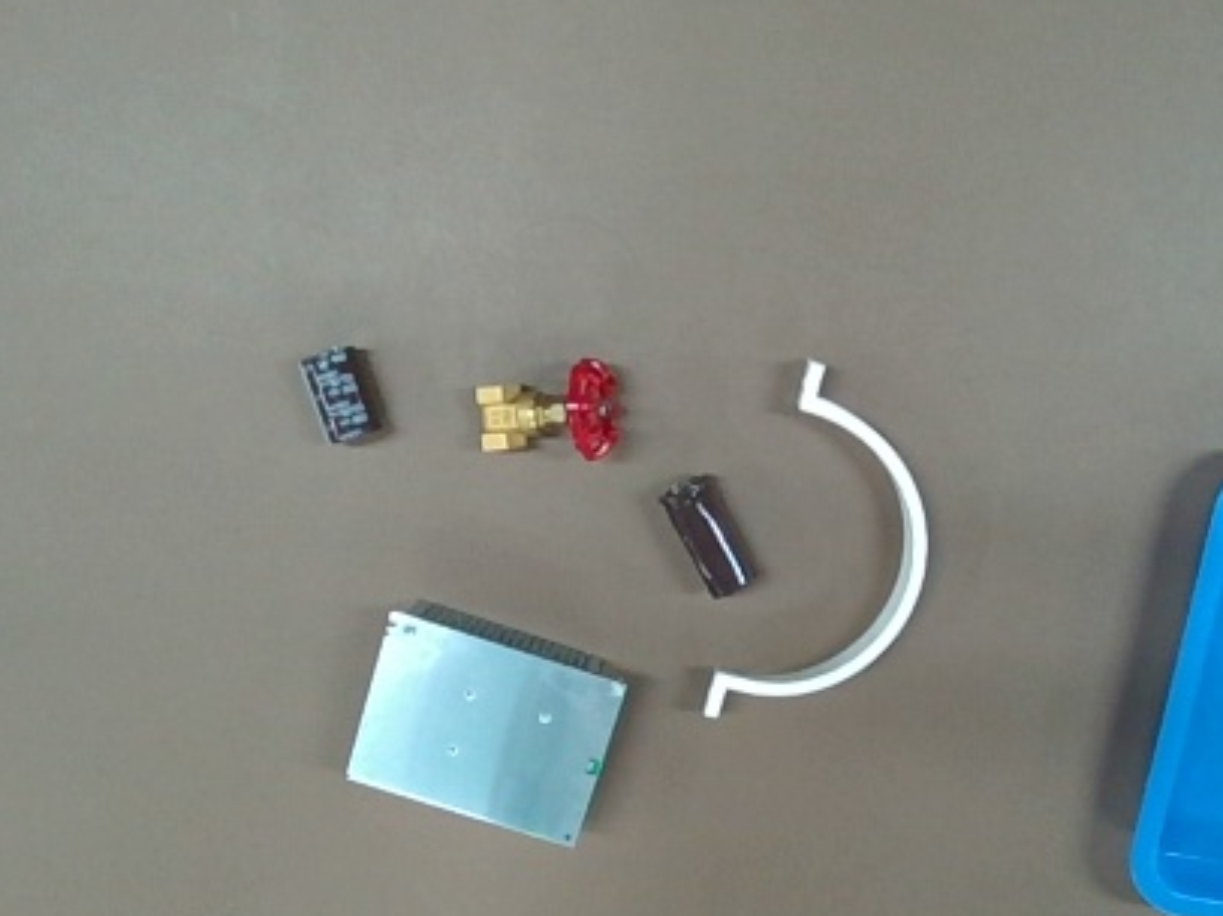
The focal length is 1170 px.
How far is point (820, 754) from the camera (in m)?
0.663
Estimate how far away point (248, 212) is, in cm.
61.3
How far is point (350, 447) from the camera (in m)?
0.635
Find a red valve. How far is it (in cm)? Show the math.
Pixel: (588, 390)
Opposite edges: (593, 360), (593, 459)
Size in pixels = 459 - 360 = 99 px
Real size: about 5.0 cm
Distance = focal length * real size / size in pixels = 1170 * 5.0 / 99 = 59.1 cm
